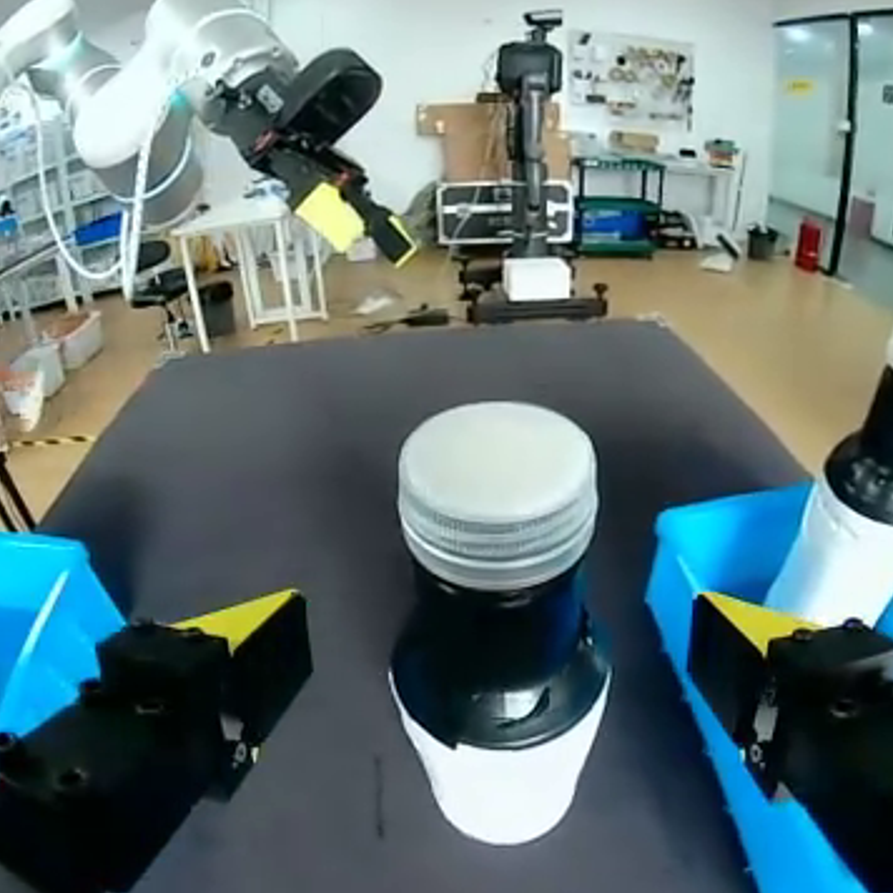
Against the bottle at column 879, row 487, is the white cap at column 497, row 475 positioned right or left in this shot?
left
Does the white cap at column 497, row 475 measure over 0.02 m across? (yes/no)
yes
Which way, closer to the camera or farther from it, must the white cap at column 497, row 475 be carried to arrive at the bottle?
farther
